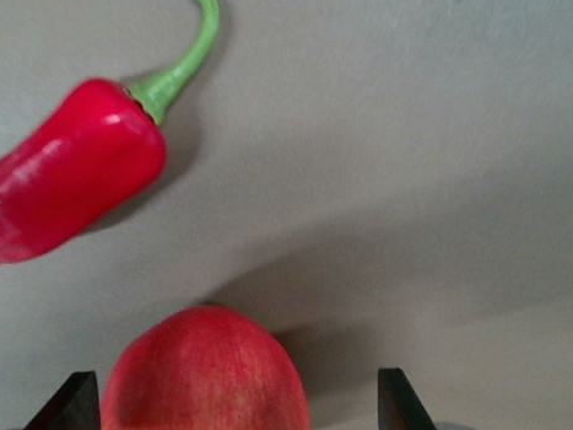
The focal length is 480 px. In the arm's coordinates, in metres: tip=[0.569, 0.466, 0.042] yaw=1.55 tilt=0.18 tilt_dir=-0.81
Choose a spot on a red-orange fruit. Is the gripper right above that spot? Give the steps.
Red-orange fruit: pixel (204, 399)
Spot straight below the gripper: (239, 378)
Offset right in the picture ≈ -0.006 m
Offset up in the picture ≈ 0.007 m (as if seen from straight overhead; perspective puts the point's pixel below the landing spot)
Picture right, in the arm's axes = (cos(yaw), sin(yaw)) = (cos(1.55), sin(1.55)) = (0.021, 1.000)
Picture up, in the arm's axes = (-sin(yaw), cos(yaw)) = (-1.000, 0.021)
Move = offset right × picture right + offset up × picture up = -0.006 × (0.021, 1.000) + 0.007 × (-1.000, 0.021) = (-0.007, -0.006) m
New position = tip + move = (0.569, 0.466) + (-0.007, -0.006) = (0.562, 0.460) m
Distance to move = √((-0.007)² + (-0.006)²) = 0.009 m
Lined up (within 0.02 m)? 0.009 < 0.02, so yes
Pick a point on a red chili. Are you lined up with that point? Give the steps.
Red chili: pixel (34, 198)
Spot straight below the gripper: (239, 378)
Offset right in the picture ≈ -0.067 m
Offset up in the picture ≈ 0.064 m
Picture right, in the arm's axes = (cos(yaw), sin(yaw)) = (cos(1.55), sin(1.55)) = (0.021, 1.000)
Picture up, in the arm's axes = (-sin(yaw), cos(yaw)) = (-1.000, 0.021)
Move = offset right × picture right + offset up × picture up = -0.067 × (0.021, 1.000) + 0.064 × (-1.000, 0.021) = (-0.065, -0.066) m
New position = tip + move = (0.569, 0.466) + (-0.065, -0.066) = (0.504, 0.400) m
Distance to move = √((-0.065)² + (-0.066)²) = 0.093 m
Lined up (within 0.02 m)? 0.093 ≥ 0.02, so no
